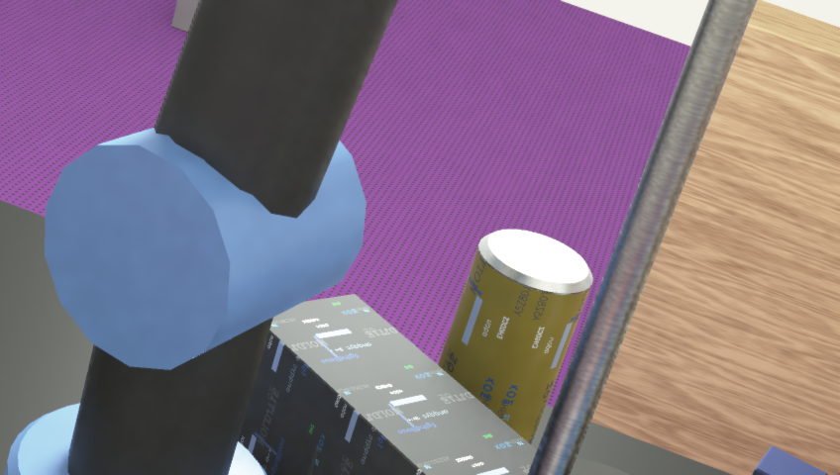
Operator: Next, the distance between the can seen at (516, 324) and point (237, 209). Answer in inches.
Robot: 10.4
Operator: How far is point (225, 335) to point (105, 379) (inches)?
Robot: 3.1
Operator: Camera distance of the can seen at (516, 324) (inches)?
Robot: 34.7
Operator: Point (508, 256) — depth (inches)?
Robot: 34.9
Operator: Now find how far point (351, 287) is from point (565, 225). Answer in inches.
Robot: 28.6
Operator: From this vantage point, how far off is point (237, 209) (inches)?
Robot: 25.8
